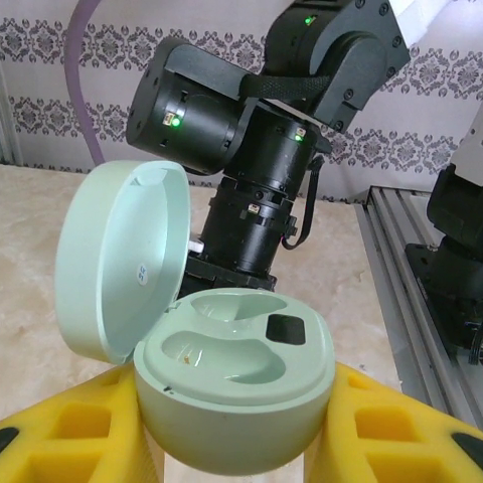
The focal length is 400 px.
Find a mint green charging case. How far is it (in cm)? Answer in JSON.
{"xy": [232, 396], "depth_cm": 6.7}
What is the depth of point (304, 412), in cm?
6.9
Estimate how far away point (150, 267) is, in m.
0.118
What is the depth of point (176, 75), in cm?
22.2
